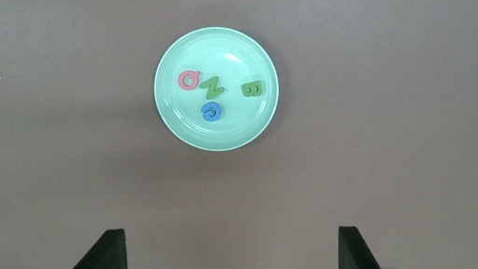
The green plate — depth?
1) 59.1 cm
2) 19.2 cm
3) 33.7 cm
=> 1) 59.1 cm
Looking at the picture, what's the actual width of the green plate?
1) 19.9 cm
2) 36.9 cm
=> 1) 19.9 cm
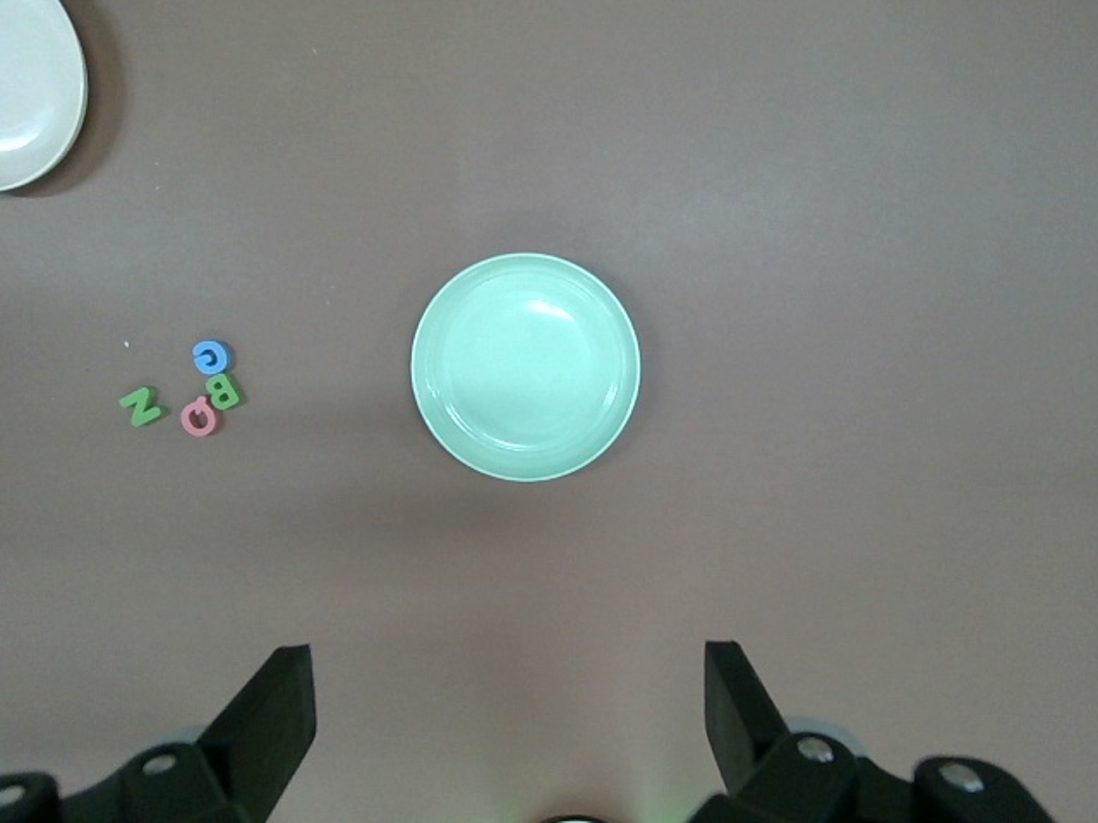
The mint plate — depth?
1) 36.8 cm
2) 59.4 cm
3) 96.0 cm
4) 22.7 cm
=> 2) 59.4 cm
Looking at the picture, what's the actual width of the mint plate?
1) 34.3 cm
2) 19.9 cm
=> 2) 19.9 cm
